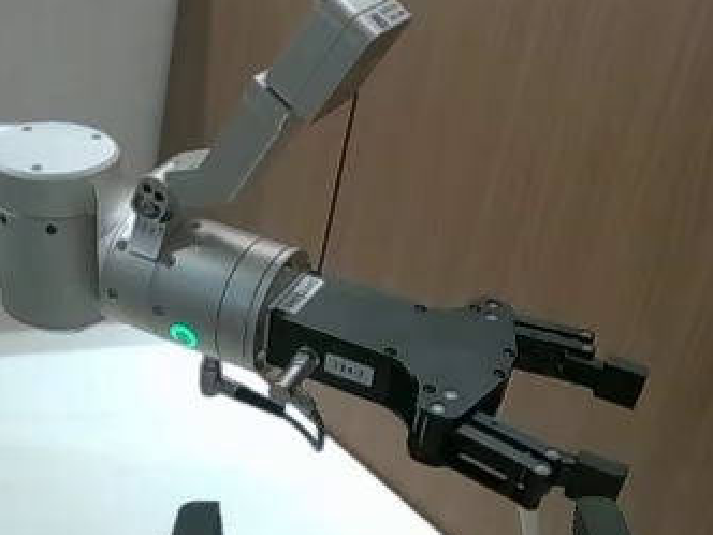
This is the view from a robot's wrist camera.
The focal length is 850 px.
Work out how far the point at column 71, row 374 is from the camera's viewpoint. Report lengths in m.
It's roughly 0.784 m from the lens.
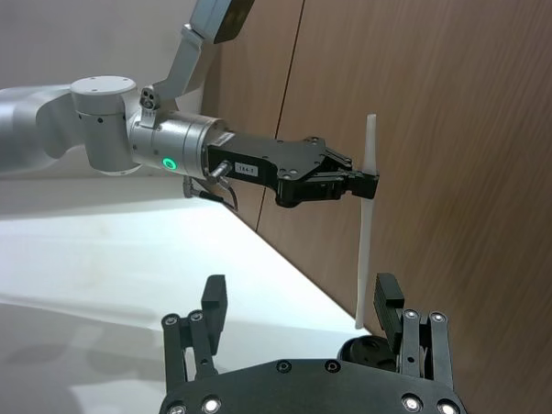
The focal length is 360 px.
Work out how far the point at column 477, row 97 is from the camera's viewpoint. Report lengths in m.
It's roughly 0.425 m from the lens.
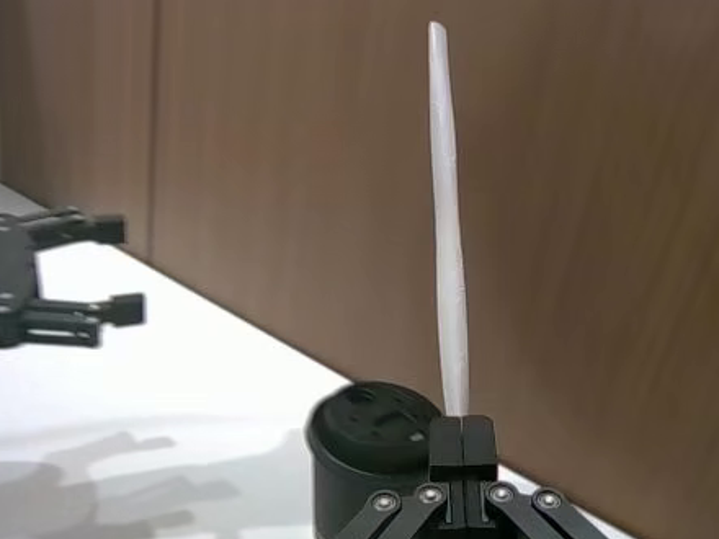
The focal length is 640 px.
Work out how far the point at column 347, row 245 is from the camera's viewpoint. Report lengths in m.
It's roughly 0.592 m from the lens.
